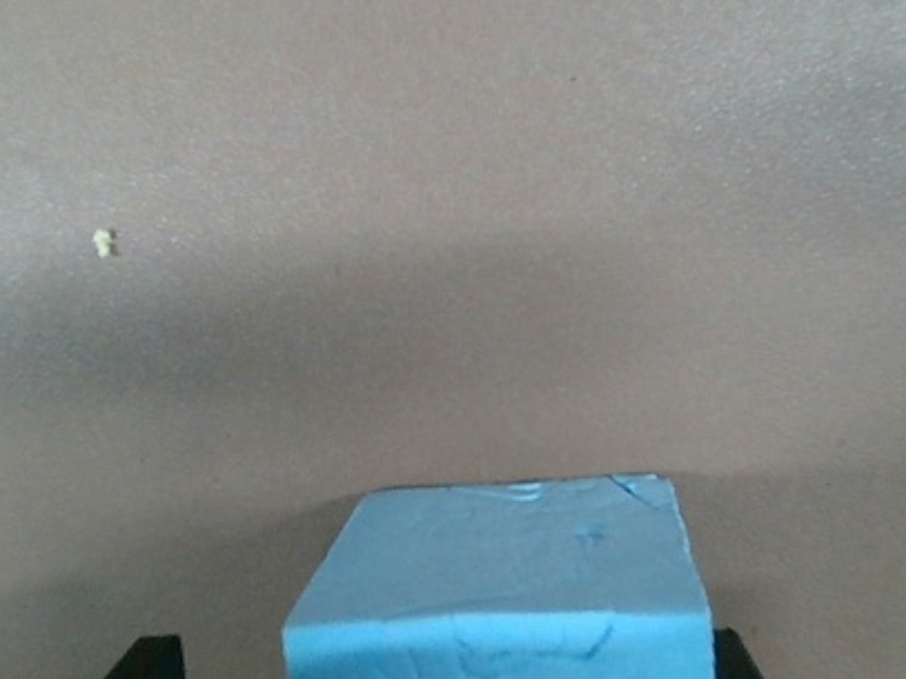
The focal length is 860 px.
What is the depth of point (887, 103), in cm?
15.4
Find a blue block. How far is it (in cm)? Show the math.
Position in the image: (499, 648)
Edge pixels: (288, 671), (713, 671)
Span in the image = 713 − 288 = 425 px
Real span ≈ 5.8 cm
Distance from the camera = focal length × real span / span in the image = 860 × 5.8 / 425 = 11.7 cm
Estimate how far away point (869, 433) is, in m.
0.165
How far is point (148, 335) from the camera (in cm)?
17.1
